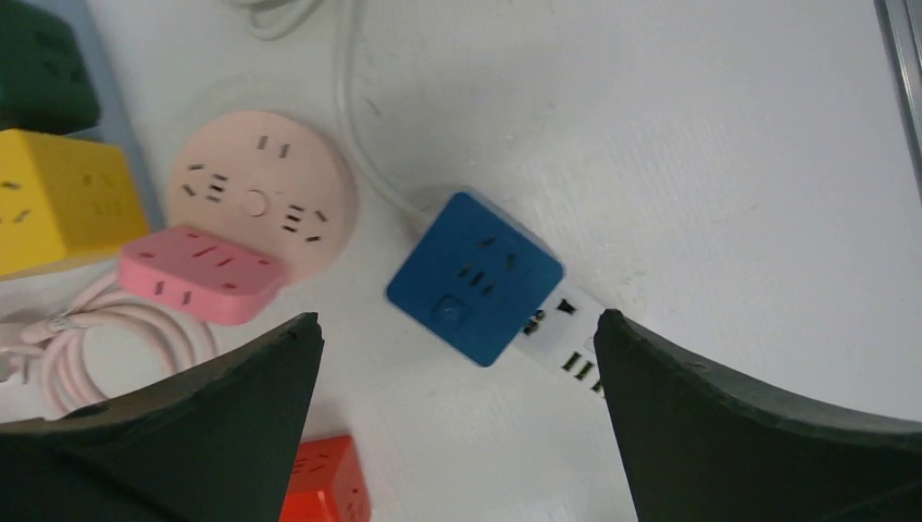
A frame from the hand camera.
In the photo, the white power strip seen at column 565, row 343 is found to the right of the gripper.
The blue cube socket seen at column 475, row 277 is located 2.6 inches from the end effector's fingertips.
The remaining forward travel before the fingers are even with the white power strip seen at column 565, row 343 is 2.8 inches.
